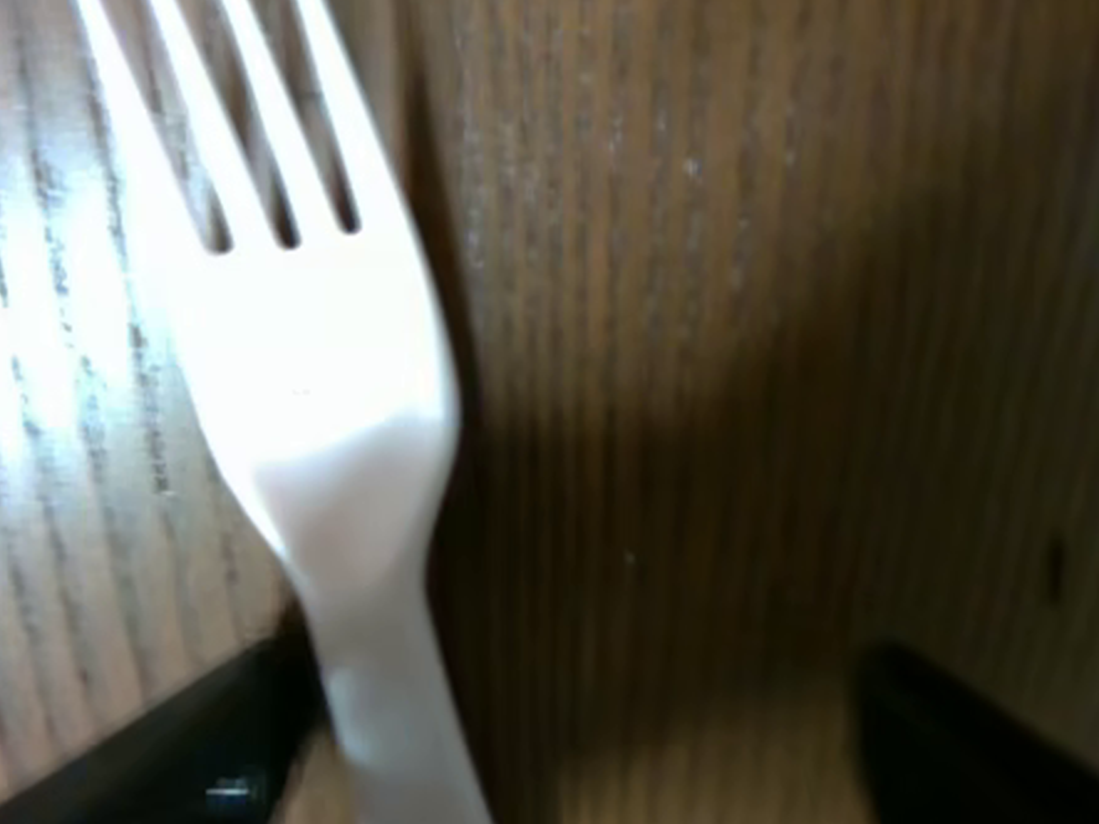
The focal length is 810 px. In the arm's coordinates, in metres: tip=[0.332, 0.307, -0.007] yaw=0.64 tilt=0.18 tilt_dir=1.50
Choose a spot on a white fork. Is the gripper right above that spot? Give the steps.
White fork: at (306, 323)
Where the gripper would land: (557, 664)
Gap right in the image ≈ -0.026 m
Gap up in the image ≈ 0.044 m
Image right, in the arm's axes = (cos(yaw), sin(yaw)) = (cos(0.64), sin(0.64)) = (0.802, 0.597)
Image up, in the arm's axes = (-sin(yaw), cos(yaw)) = (-0.597, 0.802)
Move = gap right × image right + gap up × image up = -0.026 × (0.802, 0.597) + 0.044 × (-0.597, 0.802) = (-0.047, 0.020) m
New position = tip + move = (0.332, 0.307) + (-0.047, 0.020) = (0.285, 0.327) m
Length of the move = √((-0.047)² + 0.020²) = 0.051 m
Lined up (within 0.02 m)? 0.051 ≥ 0.02, so no
